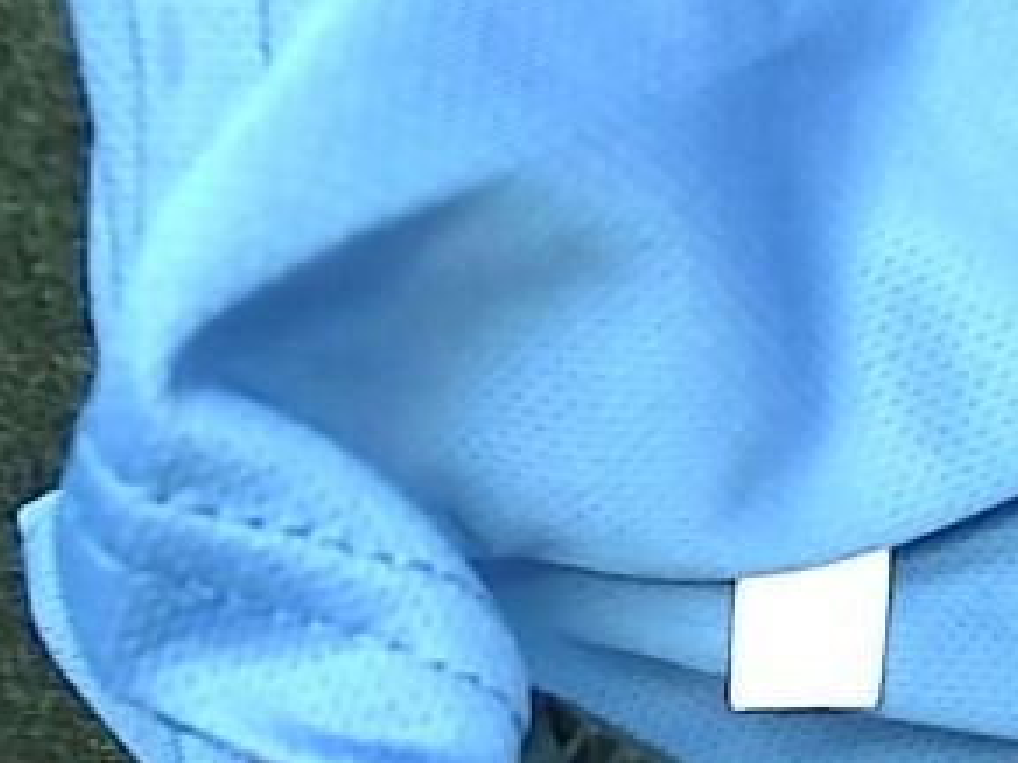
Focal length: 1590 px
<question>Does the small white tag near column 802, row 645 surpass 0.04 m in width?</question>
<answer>nope</answer>
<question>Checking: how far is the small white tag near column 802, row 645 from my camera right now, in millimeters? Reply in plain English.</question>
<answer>From the viewpoint of this photo, the small white tag near column 802, row 645 is 152 mm away.</answer>
